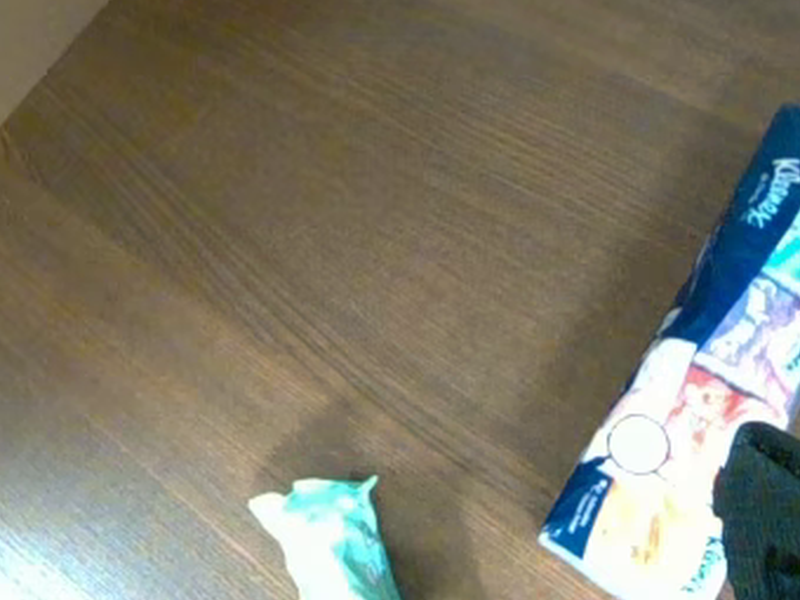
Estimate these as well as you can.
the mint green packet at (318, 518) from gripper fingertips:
0.307 metres.
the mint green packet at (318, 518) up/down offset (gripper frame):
Down: 0.235 metres.
